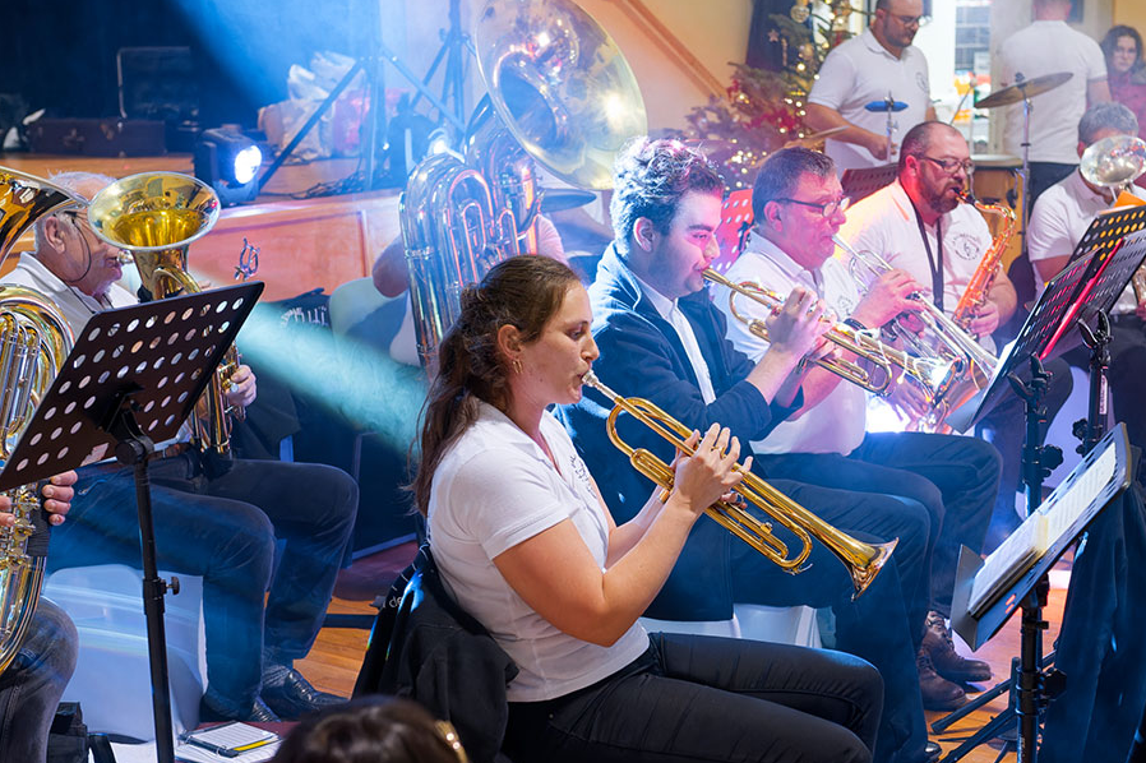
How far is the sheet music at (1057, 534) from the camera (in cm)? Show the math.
Edge pixels: (966, 611), (1128, 451)
Actual span: about 33.9 cm
Span in pixels = sqrt((1128 - 966)^2 + (611 - 451)^2) = 228 px
Focal length: about 1520 px
Depth = focal length * actual span / span in pixels = 1520 * 33.9 / 228 = 226.0 cm
